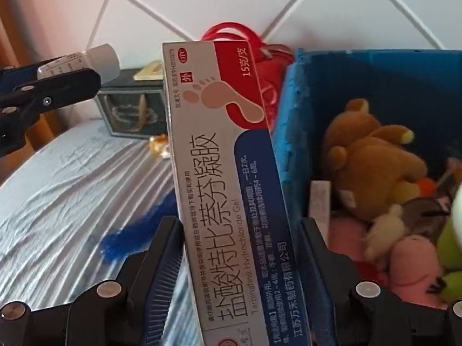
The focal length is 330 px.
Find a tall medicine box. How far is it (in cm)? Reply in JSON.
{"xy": [232, 196], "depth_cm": 11.4}
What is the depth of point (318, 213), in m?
0.324
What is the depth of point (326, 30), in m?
0.748
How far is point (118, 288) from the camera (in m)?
0.075
